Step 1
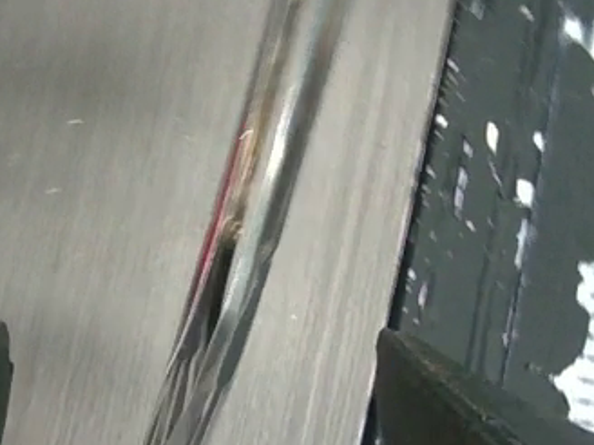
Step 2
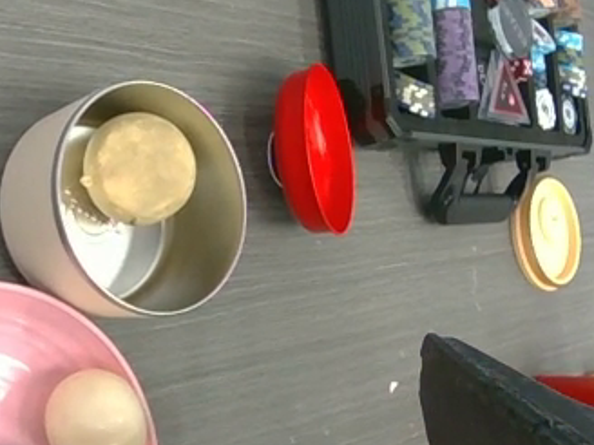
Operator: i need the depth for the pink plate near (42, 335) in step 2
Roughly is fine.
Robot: 37 cm.
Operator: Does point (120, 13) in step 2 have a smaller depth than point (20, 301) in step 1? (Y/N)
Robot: N.
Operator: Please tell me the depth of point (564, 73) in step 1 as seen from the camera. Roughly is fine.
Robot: 44 cm.
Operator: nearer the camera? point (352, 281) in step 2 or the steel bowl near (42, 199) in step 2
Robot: The steel bowl near (42, 199) in step 2.
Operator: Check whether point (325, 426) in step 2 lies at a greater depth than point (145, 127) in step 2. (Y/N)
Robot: Y.
